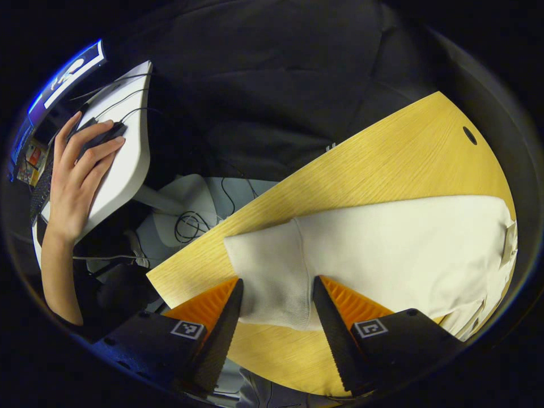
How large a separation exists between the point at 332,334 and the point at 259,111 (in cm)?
77.6

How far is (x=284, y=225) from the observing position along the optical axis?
0.14 meters

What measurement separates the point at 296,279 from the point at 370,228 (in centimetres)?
8.1

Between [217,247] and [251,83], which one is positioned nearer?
[217,247]

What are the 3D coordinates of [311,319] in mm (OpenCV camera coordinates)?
(31, 109, 119)

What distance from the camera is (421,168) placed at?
162 mm

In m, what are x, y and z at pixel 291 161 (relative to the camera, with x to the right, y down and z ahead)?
(0.106, -0.268, 0.967)

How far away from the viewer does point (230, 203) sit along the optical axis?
1139 millimetres

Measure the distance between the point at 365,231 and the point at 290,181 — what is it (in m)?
0.08

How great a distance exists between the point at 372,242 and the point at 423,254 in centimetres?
7.1

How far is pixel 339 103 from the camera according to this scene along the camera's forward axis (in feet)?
1.94

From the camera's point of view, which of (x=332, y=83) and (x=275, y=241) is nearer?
(x=275, y=241)

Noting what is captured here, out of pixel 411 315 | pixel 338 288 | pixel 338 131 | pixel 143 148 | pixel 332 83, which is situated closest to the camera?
pixel 411 315

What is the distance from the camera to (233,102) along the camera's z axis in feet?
1.93

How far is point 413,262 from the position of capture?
0.13 m

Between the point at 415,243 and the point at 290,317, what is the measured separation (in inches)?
5.65

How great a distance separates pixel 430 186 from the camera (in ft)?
0.51

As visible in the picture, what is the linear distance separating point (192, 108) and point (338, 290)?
2.593 ft

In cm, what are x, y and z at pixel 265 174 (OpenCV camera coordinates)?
(-4.1, -20.8, 109.9)

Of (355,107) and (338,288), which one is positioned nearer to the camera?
(338,288)

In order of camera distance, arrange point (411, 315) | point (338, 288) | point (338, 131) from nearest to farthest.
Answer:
point (411, 315) < point (338, 288) < point (338, 131)

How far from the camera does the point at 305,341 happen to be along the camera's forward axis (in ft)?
0.39

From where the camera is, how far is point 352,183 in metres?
0.16
